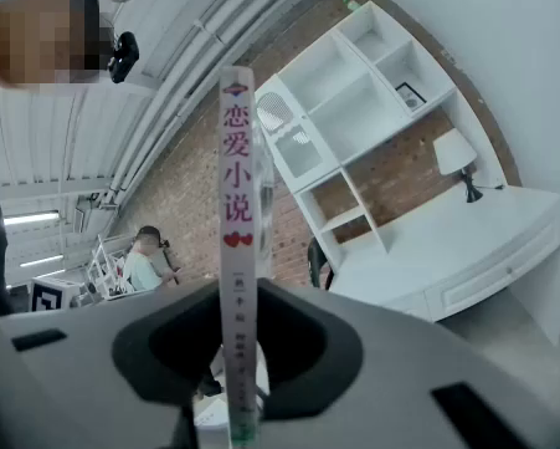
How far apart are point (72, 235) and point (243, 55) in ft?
15.910

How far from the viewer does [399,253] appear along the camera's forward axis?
879mm

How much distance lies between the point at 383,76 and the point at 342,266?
3.295ft

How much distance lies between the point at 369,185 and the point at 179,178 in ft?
5.903

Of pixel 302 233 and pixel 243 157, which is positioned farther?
pixel 302 233

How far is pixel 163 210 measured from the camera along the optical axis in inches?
81.08

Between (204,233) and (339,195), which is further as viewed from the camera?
(204,233)

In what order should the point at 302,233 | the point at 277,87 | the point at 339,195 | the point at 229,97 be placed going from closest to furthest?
the point at 229,97 → the point at 277,87 → the point at 339,195 → the point at 302,233

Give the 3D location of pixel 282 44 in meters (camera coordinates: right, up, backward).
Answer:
(0.090, 1.356, -1.050)

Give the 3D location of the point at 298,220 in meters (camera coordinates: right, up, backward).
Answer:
(0.138, 0.026, -1.410)

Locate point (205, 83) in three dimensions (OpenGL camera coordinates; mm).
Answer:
(-606, 1204, -1237)

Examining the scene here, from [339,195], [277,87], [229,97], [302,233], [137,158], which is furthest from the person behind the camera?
[137,158]

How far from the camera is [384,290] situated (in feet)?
2.398

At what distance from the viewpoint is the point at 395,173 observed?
1.078 metres

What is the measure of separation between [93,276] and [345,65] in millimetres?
5453

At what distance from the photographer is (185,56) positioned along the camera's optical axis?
89.2 centimetres

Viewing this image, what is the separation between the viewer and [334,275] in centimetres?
106.7

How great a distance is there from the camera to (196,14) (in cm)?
81.7

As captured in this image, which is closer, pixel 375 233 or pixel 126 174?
pixel 375 233

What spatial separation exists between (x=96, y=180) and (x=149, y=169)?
1.025 metres

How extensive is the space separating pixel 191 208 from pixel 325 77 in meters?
1.695

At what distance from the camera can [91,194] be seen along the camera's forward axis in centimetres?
216.2

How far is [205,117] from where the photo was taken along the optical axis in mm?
1476
